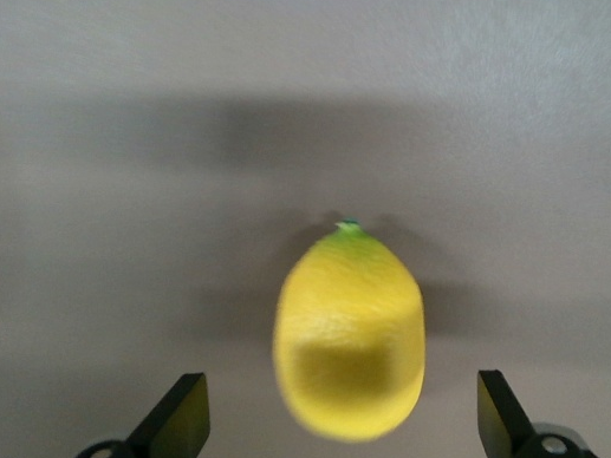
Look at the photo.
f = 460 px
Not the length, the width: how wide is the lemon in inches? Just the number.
2.3

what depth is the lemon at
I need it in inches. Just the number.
6.6

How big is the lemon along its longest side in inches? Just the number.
3.7

